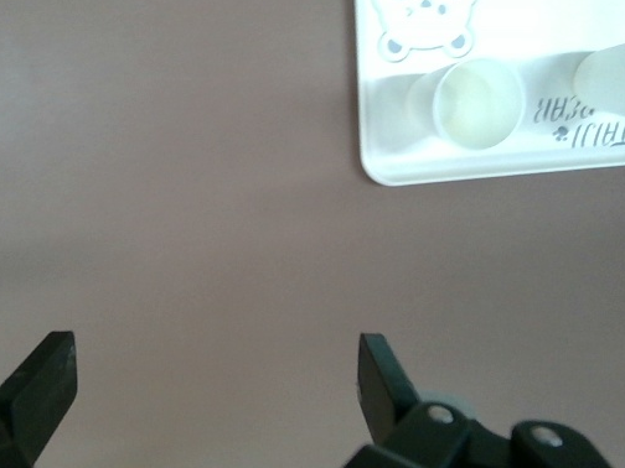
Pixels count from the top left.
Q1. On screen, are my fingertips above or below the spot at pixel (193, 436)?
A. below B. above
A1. B.

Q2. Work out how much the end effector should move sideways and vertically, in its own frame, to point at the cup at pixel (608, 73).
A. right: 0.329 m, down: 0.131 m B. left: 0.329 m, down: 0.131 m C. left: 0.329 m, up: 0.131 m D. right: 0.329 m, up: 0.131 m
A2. D.

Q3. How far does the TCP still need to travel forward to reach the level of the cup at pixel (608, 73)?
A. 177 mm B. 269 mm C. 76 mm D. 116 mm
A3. B.

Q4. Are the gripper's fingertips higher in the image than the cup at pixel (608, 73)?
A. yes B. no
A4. B.

